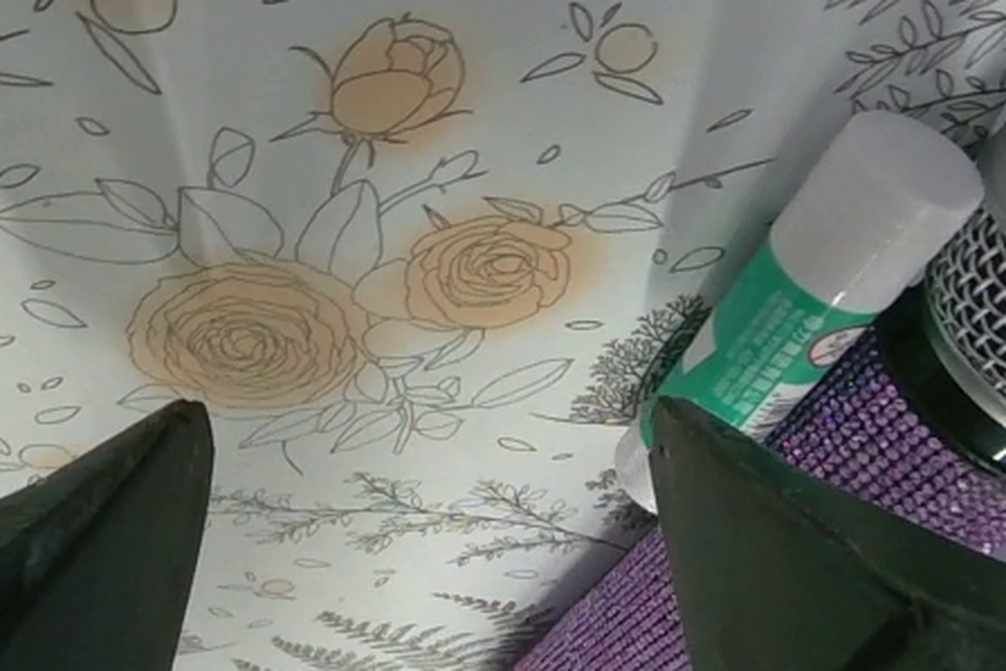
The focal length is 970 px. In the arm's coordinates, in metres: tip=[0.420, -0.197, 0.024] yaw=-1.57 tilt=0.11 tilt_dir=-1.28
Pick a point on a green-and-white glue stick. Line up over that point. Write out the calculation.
Green-and-white glue stick: at (883, 200)
Where the gripper would land: (417, 325)
Gap right in the image ≈ 0.061 m
Gap up in the image ≈ 0.037 m
Image right, in the arm's axes = (cos(yaw), sin(yaw)) = (cos(-1.57), sin(-1.57)) = (0.001, -1.000)
Image up, in the arm's axes = (-sin(yaw), cos(yaw)) = (1.000, 0.001)
Move = gap right × image right + gap up × image up = 0.061 × (0.001, -1.000) + 0.037 × (1.000, 0.001) = (0.037, -0.061) m
Target = tip + move = (0.420, -0.197) + (0.037, -0.061) = (0.457, -0.258) m
Length of the move = √(0.037² + (-0.061)²) = 0.071 m
Lined up already (within 0.02 m)? 0.071 ≥ 0.02, so no
